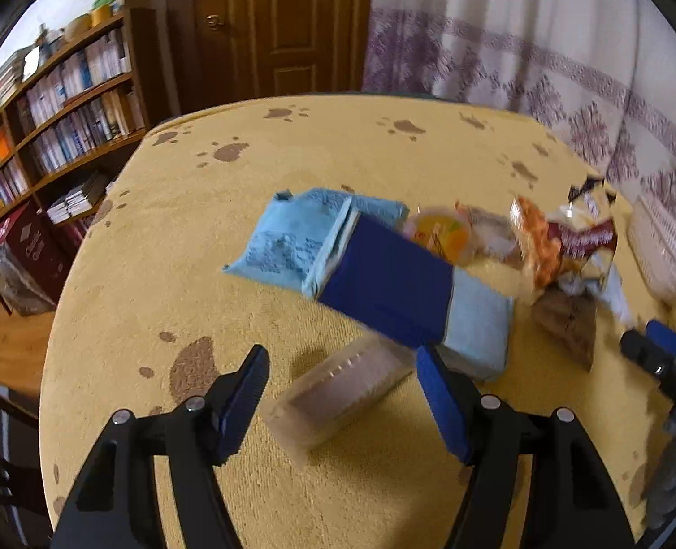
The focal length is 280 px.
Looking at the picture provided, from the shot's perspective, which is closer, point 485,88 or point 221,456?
point 221,456

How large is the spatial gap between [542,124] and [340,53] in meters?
0.871

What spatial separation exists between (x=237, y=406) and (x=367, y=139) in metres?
0.297

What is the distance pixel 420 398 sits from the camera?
129mm

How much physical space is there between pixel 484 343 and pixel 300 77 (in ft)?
4.030

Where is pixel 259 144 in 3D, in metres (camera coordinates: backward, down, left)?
(-0.275, -0.145, 0.088)

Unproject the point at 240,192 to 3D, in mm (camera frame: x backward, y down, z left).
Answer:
(-222, -72, 85)

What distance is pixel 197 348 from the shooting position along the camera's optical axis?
0.455 ft

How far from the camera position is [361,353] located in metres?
0.123

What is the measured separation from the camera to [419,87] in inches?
27.86

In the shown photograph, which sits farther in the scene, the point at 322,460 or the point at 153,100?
the point at 153,100

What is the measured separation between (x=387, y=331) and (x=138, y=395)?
14.5cm

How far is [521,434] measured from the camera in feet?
0.179

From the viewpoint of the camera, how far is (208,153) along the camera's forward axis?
26.7 centimetres

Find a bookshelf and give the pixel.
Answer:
(67, 115)

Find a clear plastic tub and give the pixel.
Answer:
(340, 393)

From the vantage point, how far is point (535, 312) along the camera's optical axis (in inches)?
5.78

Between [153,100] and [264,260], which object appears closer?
[264,260]

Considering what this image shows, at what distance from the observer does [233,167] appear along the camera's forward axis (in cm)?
24.7

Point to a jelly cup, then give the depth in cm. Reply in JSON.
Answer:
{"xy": [444, 236], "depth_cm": 16.0}
